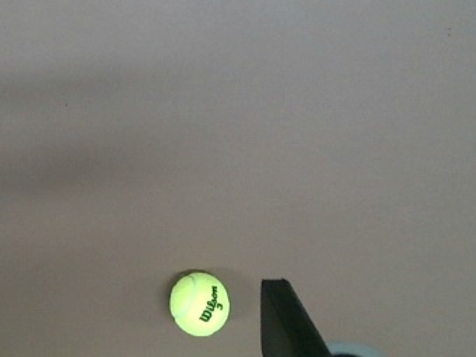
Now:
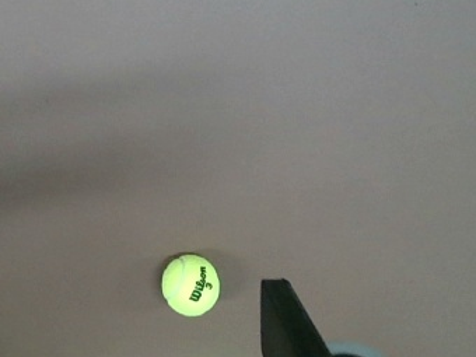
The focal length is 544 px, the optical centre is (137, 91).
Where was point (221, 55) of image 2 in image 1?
[250, 71]
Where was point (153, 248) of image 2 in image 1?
[162, 262]
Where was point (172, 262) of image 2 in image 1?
[182, 279]
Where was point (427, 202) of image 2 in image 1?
[443, 234]
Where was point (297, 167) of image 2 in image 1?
[316, 190]
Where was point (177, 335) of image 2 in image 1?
[184, 355]
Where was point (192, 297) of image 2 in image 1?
[202, 317]
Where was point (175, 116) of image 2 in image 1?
[197, 130]
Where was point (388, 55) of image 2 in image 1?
[417, 84]
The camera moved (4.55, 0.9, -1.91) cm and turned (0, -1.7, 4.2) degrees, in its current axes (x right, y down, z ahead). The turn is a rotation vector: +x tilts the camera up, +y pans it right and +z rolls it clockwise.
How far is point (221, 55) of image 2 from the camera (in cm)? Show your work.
Same point in image 1: (250, 71)
Lens distortion: small
With the camera's turn undone = (250, 71) rotated by (0, 1.7, -4.2) degrees = (265, 62)
Shift in x = 265 - 221 = 44 px
Pixels from centre = 265 - 137 = 128 px
Depth = (focal length * move right - pixels from centre * move ahead) / shift = (544 * 4.55 - 128 * (-1.91)) / 44 = (2475.2 - (-244.48)) / 44 = 2719.68 / 44 = 61.8 cm
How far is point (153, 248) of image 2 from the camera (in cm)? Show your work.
Same point in image 1: (162, 262)
Lens distortion: small
With the camera's turn undone = (162, 262) rotated by (0, 1.7, -4.2) degrees = (191, 259)
Shift in x = 191 - 153 = 38 px
Pixels from centre = 191 - 137 = 54 px
Depth = (focal length * move right - pixels from centre * move ahead) / shift = (544 * 4.55 - 54 * (-1.91)) / 38 = (2475.2 - (-103.14)) / 38 = 2578.34 / 38 = 67.9 cm
